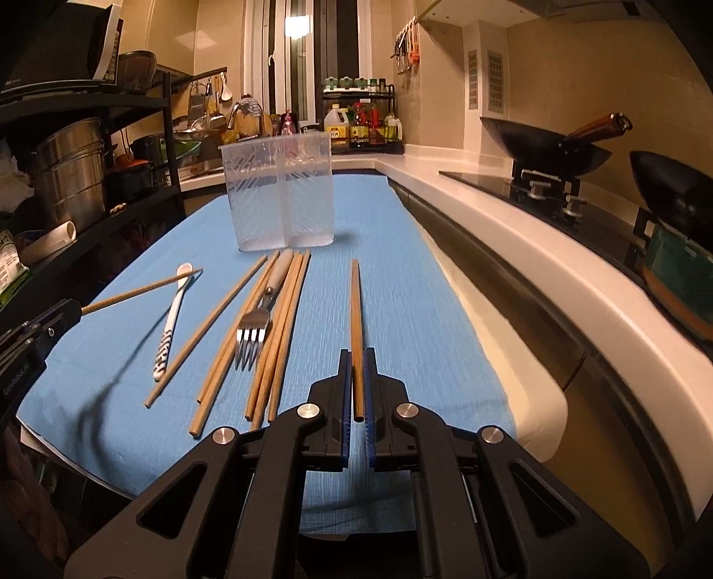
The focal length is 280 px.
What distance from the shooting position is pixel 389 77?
1.207 metres

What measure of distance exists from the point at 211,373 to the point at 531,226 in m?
0.376

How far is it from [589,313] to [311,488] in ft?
0.775

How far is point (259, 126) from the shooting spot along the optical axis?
1.165 m

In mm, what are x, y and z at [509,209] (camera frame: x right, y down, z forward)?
(231, -124, 353)

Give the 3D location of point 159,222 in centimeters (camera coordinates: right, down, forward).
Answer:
(-84.8, -30.0, 93.0)

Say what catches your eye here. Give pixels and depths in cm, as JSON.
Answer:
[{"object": "fork", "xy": [254, 325], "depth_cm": 20.7}, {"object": "holder", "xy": [279, 196], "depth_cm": 33.5}]

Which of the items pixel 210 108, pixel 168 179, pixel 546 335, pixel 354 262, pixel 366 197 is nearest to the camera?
pixel 546 335

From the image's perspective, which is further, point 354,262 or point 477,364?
point 354,262

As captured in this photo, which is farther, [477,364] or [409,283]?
[409,283]

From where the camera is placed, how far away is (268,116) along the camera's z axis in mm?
1250

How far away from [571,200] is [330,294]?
364 mm

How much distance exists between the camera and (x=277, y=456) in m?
0.057

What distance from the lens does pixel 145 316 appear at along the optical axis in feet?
0.769

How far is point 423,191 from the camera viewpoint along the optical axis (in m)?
0.520

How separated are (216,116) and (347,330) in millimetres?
1603

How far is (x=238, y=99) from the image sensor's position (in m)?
1.184

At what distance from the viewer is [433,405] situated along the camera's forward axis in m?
0.153
